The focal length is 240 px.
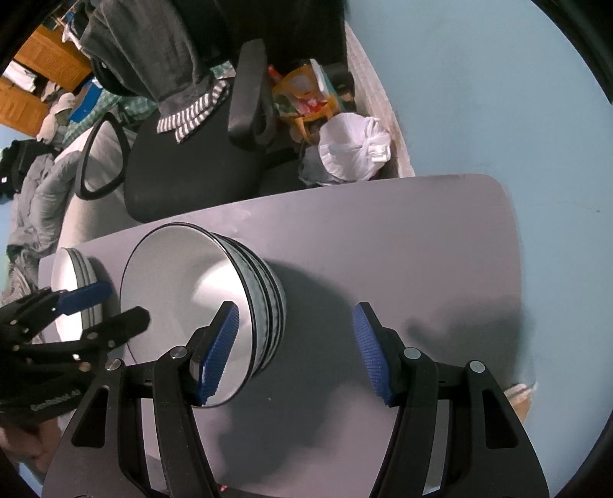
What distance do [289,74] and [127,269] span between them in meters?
0.749

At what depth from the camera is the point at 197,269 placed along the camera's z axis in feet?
0.562

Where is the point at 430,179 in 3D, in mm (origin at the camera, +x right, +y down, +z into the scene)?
(122, -64, 185)

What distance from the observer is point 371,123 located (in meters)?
0.495

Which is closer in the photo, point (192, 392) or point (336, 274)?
point (192, 392)

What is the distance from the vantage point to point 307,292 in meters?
0.201

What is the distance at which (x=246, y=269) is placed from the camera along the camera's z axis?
0.119 metres

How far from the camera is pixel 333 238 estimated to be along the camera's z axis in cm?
20.1

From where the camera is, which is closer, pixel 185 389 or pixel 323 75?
pixel 185 389

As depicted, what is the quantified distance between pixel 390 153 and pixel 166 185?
556mm

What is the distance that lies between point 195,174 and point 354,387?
0.527 m

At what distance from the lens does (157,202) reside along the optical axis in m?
0.524

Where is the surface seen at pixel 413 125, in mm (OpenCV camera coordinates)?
(234, -248, 388)

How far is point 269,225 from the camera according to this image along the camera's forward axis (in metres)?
0.215

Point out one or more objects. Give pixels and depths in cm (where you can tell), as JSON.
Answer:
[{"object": "plates", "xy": [71, 276]}, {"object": "bowls", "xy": [180, 291], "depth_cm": 17.0}]

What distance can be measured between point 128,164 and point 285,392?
29.40 inches

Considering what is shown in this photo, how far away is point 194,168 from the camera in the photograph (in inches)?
19.91

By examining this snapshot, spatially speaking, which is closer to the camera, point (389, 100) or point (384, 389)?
point (384, 389)
